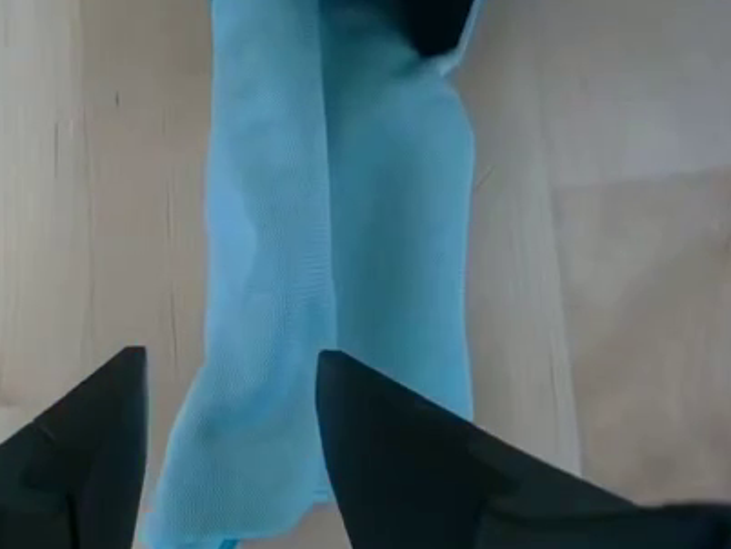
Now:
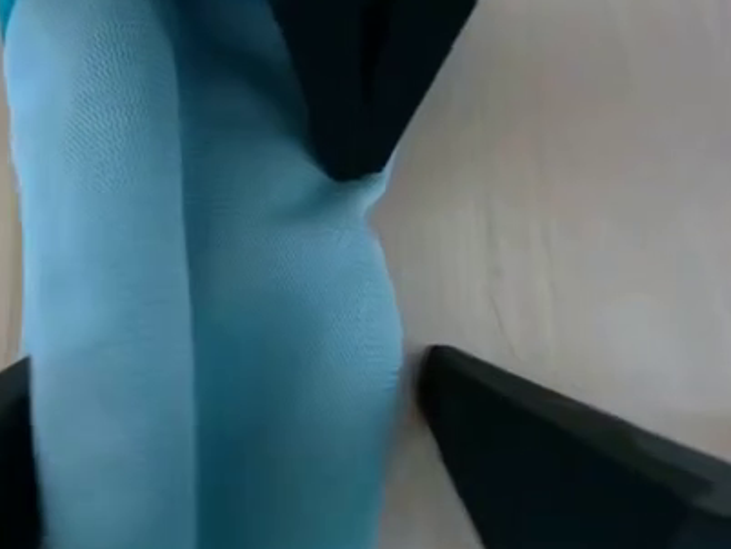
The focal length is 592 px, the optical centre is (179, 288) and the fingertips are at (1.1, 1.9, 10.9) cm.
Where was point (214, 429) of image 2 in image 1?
[345, 229]
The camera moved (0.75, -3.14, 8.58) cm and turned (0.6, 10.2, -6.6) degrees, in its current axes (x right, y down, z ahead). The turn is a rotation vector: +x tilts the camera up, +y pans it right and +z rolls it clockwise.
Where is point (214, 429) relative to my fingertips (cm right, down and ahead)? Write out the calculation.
Same point in image 1: (345, 229)
Lens distortion: small
Corrected for the turn = (345, 229) rotated by (-0.6, -10.2, 6.6) degrees = (241, 250)
Parallax in y = 250 - 429 = -179 px
Pixels from centre = 250 - 288 = -38 px
Depth = (focal length * move down - pixels from centre * move ahead) / parallax = (592 * (-3.14) - (-38) * 8.58) / (-179) = (-1858.88 - (-326.04)) / (-179) = -1532.84 / (-179) = 8.6 cm
Right of the camera = (x - centre x) * depth / focal length = (214 - 179) * 8.6 / 592 = 0.5 cm
Down from the camera = (y - centre y) * depth / focal length = (429 - 288) * 8.6 / 592 = 2.0 cm
Offset = (right, down, depth) - fingertips = (0.5, 2.0, 8.6) - (1.1, 1.9, 10.9) = (-0.6, 0.1, -2.3) cm
Between the fingers? yes
